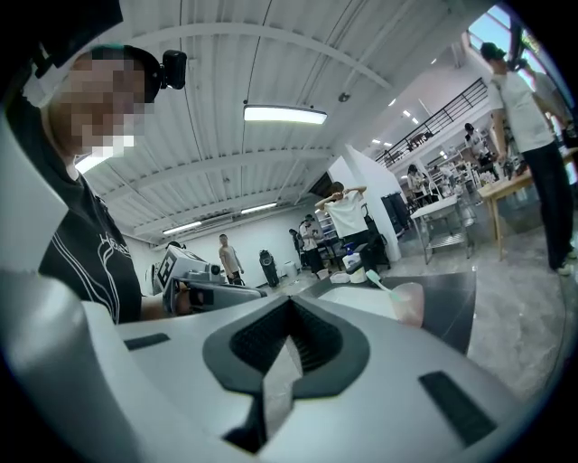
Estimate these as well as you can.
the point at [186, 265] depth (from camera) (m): 0.18
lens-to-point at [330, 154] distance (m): 2.82
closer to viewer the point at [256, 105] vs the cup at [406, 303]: cup at [406, 303]
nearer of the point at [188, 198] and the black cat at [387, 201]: Can't see any black cat
